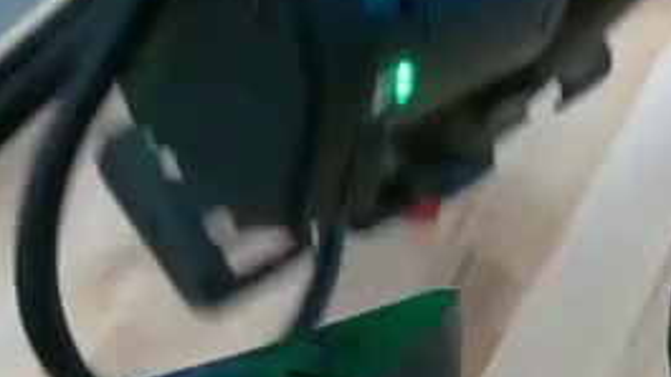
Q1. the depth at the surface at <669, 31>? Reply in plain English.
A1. I'd say 38.6 centimetres.

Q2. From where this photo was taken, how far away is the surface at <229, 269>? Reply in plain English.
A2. It's roughly 21.1 centimetres from the lens.

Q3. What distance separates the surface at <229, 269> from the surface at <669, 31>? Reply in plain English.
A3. Somewhere around 27.7 centimetres.

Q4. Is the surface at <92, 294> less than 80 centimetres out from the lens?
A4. yes

